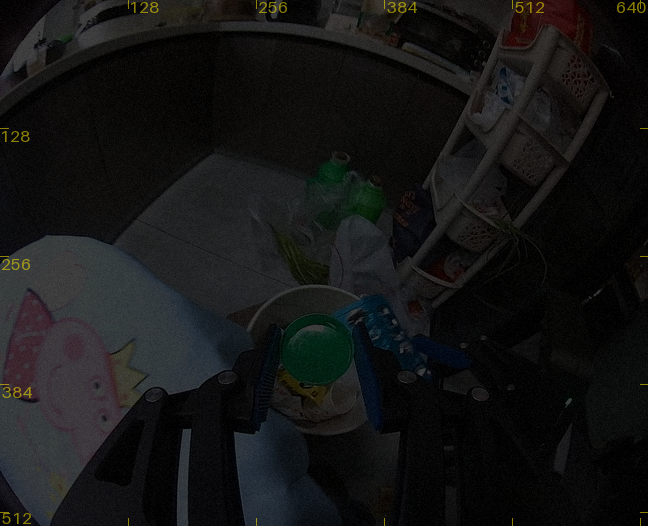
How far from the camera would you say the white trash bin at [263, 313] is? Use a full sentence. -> The distance from the camera to the white trash bin at [263, 313] comes out to 30.7 centimetres.
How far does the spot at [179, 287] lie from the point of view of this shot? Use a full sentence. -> Measured from the camera, the spot at [179, 287] is 78.0 centimetres away.
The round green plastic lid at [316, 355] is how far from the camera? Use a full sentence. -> The camera is separated from the round green plastic lid at [316, 355] by 11.6 centimetres.
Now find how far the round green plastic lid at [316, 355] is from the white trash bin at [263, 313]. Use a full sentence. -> In the real scene, the white trash bin at [263, 313] and the round green plastic lid at [316, 355] are separated by 20.3 centimetres, point to point.
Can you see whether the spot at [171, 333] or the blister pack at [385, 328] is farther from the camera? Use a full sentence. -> Ranking the spot at [171, 333] and the blister pack at [385, 328] by depth, the farther comes out as the blister pack at [385, 328].
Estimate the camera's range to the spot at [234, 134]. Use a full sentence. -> The spot at [234, 134] has a depth from the camera of 112.6 centimetres.
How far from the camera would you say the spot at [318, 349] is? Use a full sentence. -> Seen from the camera, the spot at [318, 349] lies at a depth of 11.7 centimetres.
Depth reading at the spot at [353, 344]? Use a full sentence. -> The camera depth at the spot at [353, 344] is 11.7 centimetres.
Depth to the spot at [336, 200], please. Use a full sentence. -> The camera depth at the spot at [336, 200] is 77.2 centimetres.
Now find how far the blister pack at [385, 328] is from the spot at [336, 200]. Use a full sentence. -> The segment joining the spot at [336, 200] and the blister pack at [385, 328] has a length of 63.4 centimetres.
